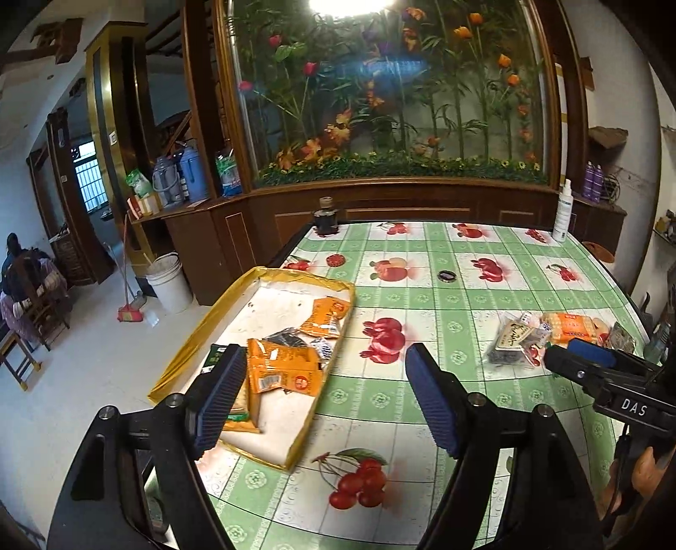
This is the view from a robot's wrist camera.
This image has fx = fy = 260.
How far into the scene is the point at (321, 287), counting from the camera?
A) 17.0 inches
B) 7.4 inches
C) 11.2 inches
A
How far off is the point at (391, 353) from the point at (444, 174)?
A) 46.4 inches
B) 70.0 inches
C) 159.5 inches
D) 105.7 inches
A
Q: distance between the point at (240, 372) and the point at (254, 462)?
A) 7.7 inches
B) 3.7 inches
A
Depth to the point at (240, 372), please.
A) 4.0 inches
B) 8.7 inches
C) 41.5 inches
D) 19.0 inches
A
